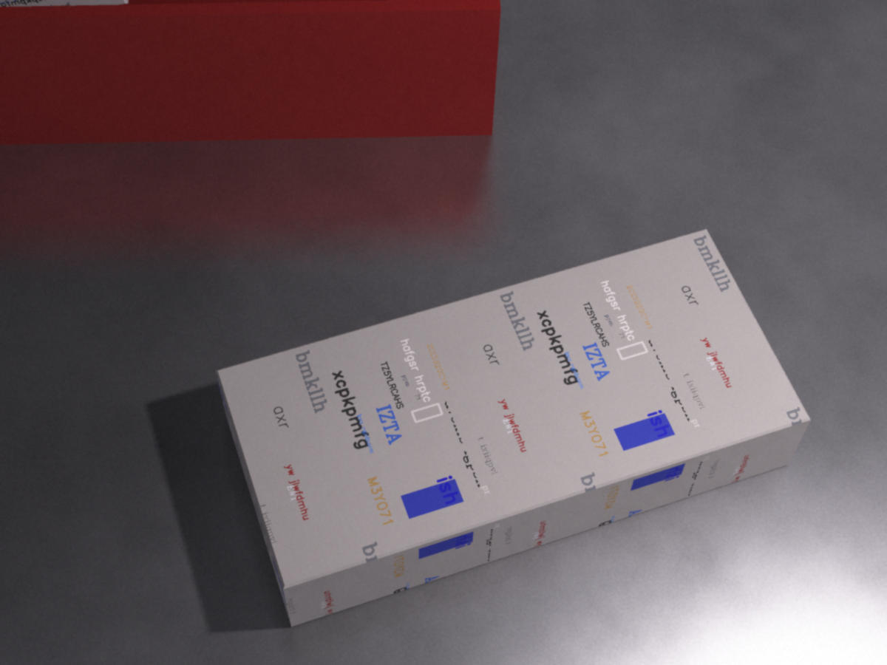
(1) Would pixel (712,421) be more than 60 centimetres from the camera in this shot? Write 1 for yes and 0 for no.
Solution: 0
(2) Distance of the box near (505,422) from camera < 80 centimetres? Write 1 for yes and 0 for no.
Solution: 1
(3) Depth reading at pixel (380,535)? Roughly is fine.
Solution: About 47 centimetres.
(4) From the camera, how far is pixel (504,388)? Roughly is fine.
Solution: 50 centimetres, roughly.
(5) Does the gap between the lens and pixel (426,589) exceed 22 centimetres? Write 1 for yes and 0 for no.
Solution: 1
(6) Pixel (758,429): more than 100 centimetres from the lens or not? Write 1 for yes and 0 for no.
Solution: 0
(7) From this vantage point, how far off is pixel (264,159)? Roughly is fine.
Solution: Roughly 60 centimetres from the viewpoint.
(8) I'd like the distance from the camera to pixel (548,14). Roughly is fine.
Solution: The depth is 65 centimetres.
